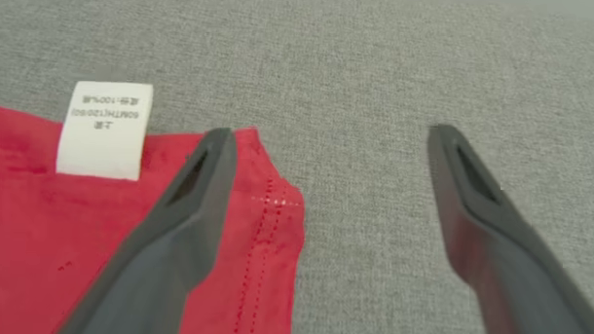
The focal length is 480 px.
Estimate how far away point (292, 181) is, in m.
0.181
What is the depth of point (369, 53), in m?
0.243
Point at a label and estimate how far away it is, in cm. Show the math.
Pixel: (107, 112)
Edges: (97, 175), (111, 82)
Size in pixels = sqrt((111 - 97)^2 + (175 - 82)^2) = 94 px
Real size ≈ 3.1 cm
Depth = focal length * real size / size in pixels = 480 * 3.1 / 94 = 15.8 cm
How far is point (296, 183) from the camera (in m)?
0.181
